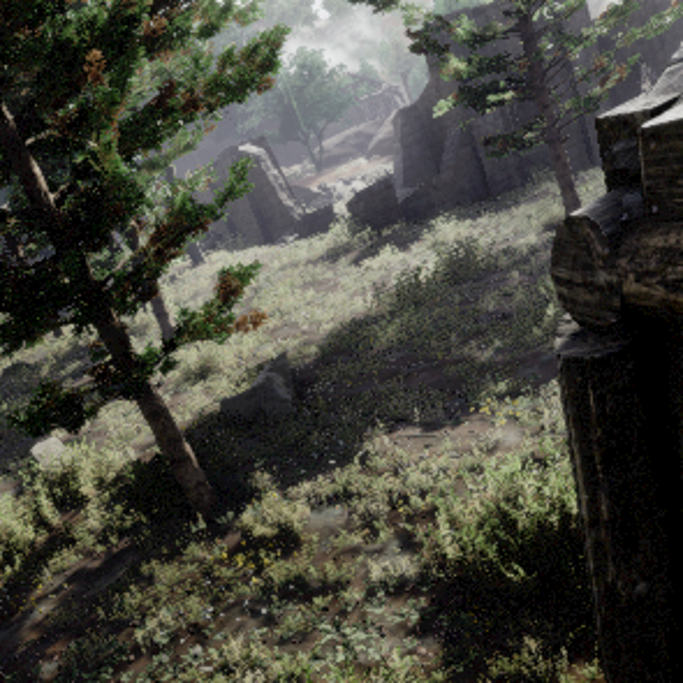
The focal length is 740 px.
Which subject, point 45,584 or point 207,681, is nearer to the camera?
point 207,681

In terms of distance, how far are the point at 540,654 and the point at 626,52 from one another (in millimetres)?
34822

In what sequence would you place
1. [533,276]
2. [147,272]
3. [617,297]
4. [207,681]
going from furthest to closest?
1. [533,276]
2. [147,272]
3. [207,681]
4. [617,297]

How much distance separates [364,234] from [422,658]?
2021 cm

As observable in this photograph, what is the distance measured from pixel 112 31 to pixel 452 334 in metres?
7.35

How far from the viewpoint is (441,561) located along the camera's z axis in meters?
6.49

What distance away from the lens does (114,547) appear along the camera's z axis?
8.70 metres

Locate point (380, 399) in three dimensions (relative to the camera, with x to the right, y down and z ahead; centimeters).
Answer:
(59, 96, 1174)

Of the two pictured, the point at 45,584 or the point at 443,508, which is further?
the point at 45,584

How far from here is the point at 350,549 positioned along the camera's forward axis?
7.30 m

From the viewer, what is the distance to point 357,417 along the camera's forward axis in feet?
35.5

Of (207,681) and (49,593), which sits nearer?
(207,681)

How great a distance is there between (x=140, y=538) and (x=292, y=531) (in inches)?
88.5

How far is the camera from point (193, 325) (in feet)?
27.2

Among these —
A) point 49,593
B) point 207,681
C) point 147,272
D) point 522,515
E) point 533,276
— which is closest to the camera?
point 207,681

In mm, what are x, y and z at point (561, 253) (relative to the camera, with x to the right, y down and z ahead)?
(1063, -397, 3909)

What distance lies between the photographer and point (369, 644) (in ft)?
19.8

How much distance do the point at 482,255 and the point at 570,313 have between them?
50.4 ft

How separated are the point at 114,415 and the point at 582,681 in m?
11.7

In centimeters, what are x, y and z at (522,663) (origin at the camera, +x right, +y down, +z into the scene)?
(135, 241, 536)

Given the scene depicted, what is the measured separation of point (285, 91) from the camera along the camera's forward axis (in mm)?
54738

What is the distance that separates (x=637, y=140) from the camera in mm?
3309

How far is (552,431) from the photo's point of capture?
8.75 metres
